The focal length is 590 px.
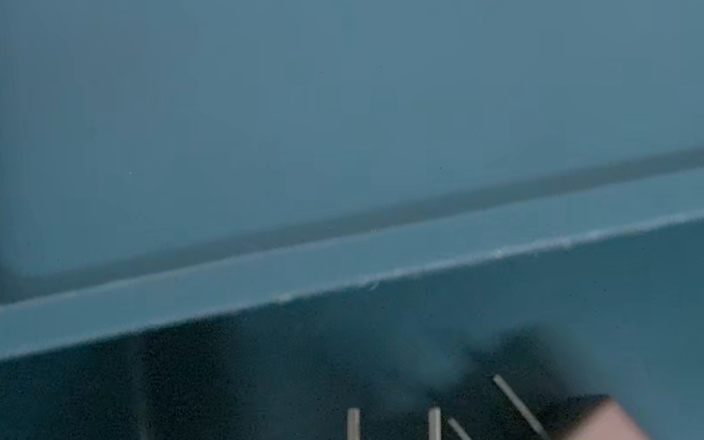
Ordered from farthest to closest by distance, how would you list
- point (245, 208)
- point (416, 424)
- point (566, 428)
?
1. point (416, 424)
2. point (566, 428)
3. point (245, 208)

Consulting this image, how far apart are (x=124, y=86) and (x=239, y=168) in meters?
0.020

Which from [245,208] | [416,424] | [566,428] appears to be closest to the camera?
[245,208]

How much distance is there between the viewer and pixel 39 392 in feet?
0.330

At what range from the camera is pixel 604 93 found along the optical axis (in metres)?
0.085

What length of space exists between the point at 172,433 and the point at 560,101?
107 millimetres

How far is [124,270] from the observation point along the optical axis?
3.12 inches

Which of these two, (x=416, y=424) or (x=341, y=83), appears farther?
(x=416, y=424)

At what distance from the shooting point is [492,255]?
0.072 metres

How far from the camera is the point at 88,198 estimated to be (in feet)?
0.274

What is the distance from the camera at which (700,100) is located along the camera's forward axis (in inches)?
3.30

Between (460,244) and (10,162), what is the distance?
61 millimetres

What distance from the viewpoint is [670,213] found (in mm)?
72

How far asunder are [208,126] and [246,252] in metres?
0.018

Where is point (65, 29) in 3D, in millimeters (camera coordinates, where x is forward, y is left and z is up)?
(93, 40, 24)

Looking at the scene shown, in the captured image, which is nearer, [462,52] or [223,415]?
[462,52]

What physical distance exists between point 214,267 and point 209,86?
2.7cm

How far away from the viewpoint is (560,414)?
0.122 metres

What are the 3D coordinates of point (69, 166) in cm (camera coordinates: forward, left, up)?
(8.5, 3.8, 0.6)

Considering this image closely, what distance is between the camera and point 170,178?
0.084 metres

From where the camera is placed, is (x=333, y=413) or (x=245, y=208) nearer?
(x=245, y=208)

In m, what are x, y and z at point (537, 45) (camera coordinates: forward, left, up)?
(0.089, -0.027, 0.023)

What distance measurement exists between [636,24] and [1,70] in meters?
0.090
